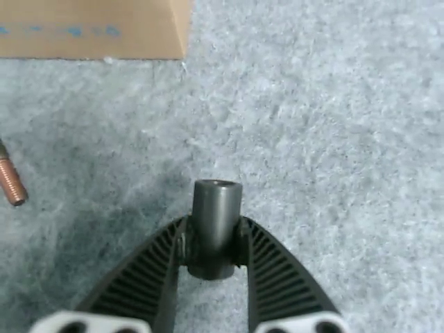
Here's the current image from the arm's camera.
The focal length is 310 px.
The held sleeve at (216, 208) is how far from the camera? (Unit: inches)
Approximately 5 inches.
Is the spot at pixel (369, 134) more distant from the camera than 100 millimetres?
Yep
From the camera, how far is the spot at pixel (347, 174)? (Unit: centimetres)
17 centimetres.
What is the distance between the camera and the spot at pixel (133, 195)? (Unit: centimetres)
Looks like 17 centimetres.
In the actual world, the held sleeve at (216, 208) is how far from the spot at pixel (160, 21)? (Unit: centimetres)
Around 11 centimetres.
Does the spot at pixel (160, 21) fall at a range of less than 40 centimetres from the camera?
Yep
